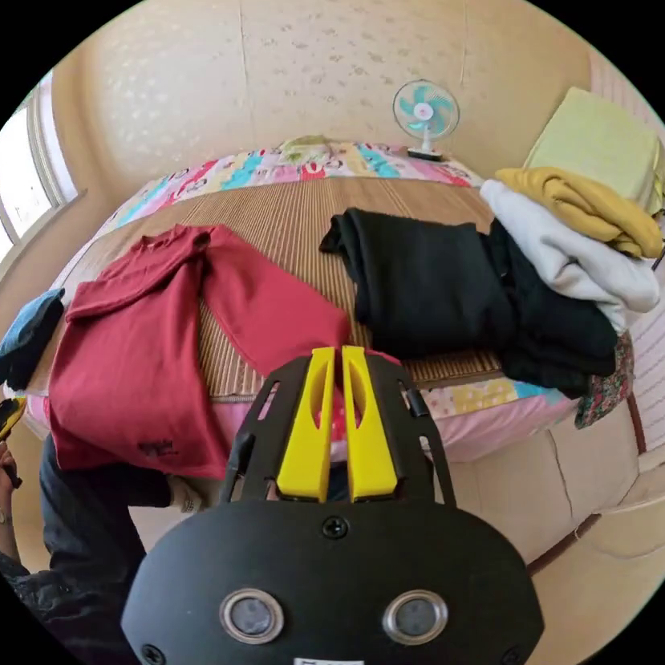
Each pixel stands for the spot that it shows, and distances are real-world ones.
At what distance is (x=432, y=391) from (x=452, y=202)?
815 millimetres

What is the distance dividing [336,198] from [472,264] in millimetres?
554

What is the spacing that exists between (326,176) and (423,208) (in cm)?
47.0

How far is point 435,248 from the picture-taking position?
1.350 feet

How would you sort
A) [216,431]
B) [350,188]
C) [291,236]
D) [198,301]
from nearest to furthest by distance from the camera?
[216,431], [198,301], [291,236], [350,188]

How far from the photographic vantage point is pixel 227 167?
1129 millimetres

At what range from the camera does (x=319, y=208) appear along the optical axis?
67.3cm

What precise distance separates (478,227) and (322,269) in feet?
1.92

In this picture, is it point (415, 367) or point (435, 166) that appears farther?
point (435, 166)

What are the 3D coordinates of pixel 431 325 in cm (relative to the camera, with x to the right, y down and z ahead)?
(14.3, -1.2, 30.7)

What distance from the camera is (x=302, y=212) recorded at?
2.163 feet

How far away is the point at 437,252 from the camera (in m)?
0.40

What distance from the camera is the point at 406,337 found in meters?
0.31

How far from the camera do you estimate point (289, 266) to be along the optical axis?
49.0 cm

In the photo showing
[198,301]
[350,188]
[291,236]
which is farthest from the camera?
[350,188]

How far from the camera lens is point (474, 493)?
0.76 m

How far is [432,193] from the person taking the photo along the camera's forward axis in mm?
785

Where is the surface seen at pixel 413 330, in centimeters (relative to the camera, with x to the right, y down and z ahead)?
(11.5, -0.4, 30.8)

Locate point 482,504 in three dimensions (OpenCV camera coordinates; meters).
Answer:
(0.730, 0.801, 0.724)

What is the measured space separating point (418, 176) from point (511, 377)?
1056 mm

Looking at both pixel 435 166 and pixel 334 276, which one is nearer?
pixel 334 276

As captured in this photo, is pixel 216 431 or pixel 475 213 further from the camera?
pixel 475 213

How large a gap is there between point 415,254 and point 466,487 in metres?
1.06
